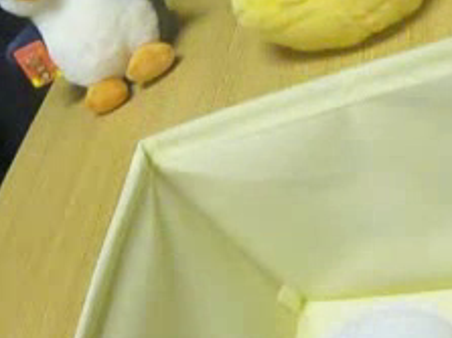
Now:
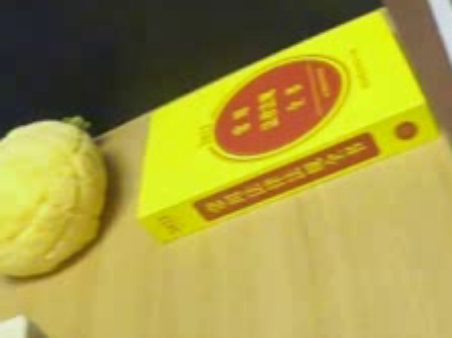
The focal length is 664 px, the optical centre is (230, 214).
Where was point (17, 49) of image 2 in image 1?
out of view
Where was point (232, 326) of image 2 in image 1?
out of view
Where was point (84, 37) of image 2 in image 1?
out of view
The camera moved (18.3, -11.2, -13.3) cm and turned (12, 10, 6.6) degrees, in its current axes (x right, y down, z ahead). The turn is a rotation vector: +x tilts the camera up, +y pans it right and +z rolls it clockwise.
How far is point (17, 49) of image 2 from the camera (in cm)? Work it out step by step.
Match in image 1: out of view, so can't triangulate
Depth by eye ≈ 86.8 cm
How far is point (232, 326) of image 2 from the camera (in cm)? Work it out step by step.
Match in image 1: out of view, so can't triangulate
Depth by eye ≈ 48.1 cm
